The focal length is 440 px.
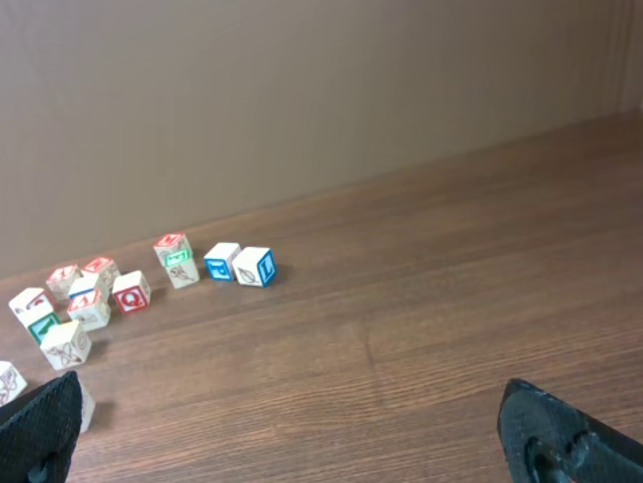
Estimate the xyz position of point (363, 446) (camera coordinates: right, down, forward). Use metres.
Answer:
(0.026, 0.127, 0.273)

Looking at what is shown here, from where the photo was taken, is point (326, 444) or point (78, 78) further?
point (78, 78)

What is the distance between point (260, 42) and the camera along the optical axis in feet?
1.704

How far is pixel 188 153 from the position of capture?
569mm

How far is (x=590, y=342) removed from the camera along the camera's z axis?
1.010ft

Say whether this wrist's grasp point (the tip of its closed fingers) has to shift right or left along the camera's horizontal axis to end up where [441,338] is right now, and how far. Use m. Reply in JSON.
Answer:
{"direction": "right", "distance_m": 0.098}

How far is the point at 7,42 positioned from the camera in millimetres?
473

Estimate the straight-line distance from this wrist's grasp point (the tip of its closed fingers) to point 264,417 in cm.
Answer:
23.1

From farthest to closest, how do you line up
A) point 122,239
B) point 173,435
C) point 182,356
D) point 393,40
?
point 122,239, point 393,40, point 182,356, point 173,435

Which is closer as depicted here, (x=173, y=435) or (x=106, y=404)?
(x=173, y=435)

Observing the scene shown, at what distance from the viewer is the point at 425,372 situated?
31.3cm

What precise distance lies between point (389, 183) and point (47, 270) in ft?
1.649

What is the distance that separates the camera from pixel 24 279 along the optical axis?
590 millimetres

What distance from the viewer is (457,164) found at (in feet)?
1.983

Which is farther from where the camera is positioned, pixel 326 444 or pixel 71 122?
pixel 71 122

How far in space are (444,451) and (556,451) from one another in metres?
0.203

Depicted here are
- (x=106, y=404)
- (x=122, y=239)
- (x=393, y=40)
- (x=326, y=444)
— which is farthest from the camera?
(x=122, y=239)

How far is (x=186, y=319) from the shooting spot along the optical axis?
1.388ft

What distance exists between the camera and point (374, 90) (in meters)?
0.570

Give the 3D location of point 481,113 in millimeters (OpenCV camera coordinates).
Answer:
(218, -175, 610)

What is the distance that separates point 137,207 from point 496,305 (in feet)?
1.552

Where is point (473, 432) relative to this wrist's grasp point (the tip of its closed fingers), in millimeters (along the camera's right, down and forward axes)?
(98, 80, 172)

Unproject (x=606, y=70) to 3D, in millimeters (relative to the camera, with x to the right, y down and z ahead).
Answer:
(383, -230, 608)

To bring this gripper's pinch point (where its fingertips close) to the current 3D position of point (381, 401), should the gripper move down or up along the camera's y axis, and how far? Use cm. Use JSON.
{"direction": "down", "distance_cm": 7.4}

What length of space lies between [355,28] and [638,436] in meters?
0.480

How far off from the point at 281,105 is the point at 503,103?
302 millimetres

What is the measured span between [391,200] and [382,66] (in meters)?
0.171
